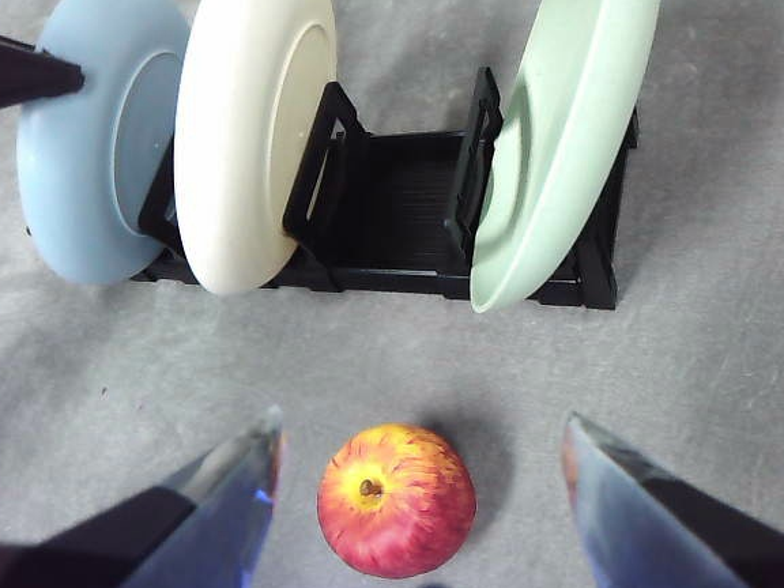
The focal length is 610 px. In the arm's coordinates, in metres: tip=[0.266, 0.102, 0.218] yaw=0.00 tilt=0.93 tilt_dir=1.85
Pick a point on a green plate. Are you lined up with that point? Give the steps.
Green plate: pixel (564, 138)
Where the gripper would land if lowered vertically: (573, 573)
Gap right in the image ~ 0.032 m
Gap up in the image ~ 0.112 m
Image right, in the arm's axes = (cos(yaw), sin(yaw)) = (cos(0.00), sin(0.00)) = (1.000, 0.000)
Image up, in the arm's axes = (-sin(yaw), cos(yaw)) = (0.000, 1.000)
Move = gap right * image right + gap up * image up = 0.032 * (1.000, 0.000) + 0.112 * (0.000, 1.000) = (0.032, 0.112) m
New position = tip + move = (0.266, 0.102) + (0.032, 0.112) = (0.298, 0.214) m
Length of the move = sqrt(0.032**2 + 0.112**2) = 0.116 m
Lined up (within 0.02 m)? 0.116 >= 0.02, so no
